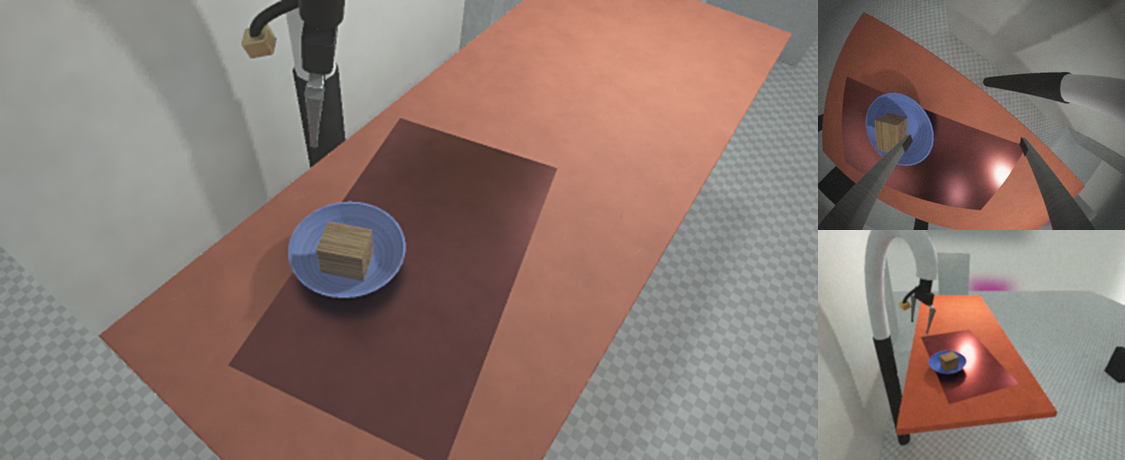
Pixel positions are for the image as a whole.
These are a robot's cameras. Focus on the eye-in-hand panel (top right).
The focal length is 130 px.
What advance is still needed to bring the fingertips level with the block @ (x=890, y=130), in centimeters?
6.9cm
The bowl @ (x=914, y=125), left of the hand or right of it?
left
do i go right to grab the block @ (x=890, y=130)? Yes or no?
no
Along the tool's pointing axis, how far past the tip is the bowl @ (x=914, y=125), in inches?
5.0in
